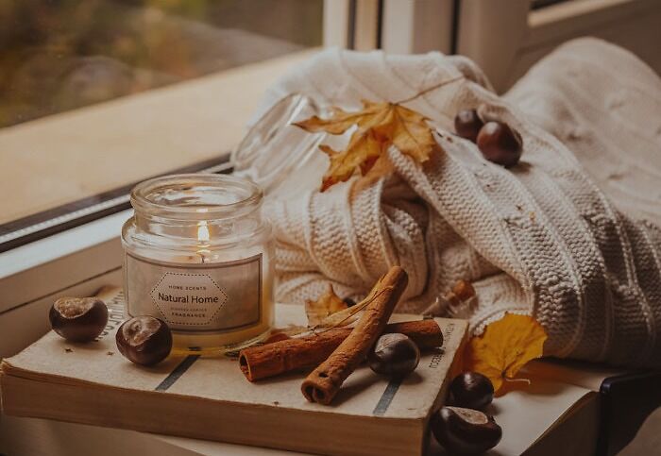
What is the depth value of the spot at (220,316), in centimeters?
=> 72
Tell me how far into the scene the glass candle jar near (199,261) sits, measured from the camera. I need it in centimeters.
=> 71
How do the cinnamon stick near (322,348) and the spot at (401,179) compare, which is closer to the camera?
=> cinnamon stick near (322,348)
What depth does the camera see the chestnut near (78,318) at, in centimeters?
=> 72
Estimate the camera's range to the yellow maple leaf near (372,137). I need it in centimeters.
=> 81
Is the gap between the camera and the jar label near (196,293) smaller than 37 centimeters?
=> No
